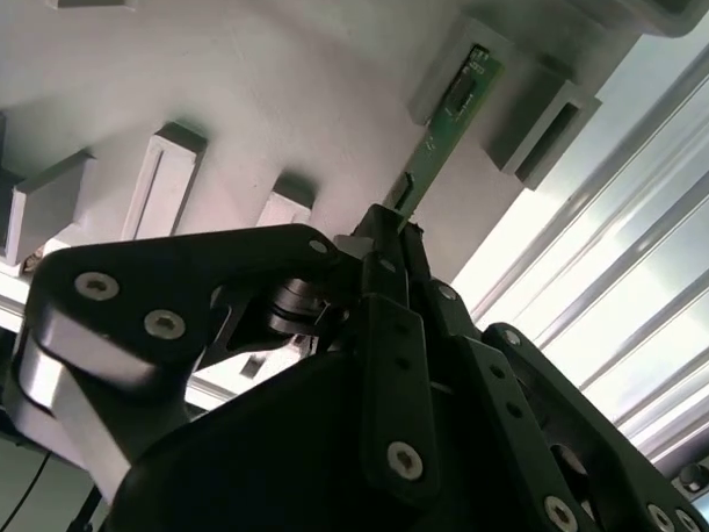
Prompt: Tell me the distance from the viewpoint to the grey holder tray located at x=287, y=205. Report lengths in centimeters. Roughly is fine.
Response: 18 cm

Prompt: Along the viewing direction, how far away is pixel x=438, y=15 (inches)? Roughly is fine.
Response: 6 in

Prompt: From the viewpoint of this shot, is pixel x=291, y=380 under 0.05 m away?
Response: no

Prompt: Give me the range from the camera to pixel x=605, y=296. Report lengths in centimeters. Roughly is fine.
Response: 22 cm

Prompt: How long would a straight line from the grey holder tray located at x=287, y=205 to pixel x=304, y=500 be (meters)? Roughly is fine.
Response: 0.13 m

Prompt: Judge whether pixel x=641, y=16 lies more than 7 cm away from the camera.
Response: yes

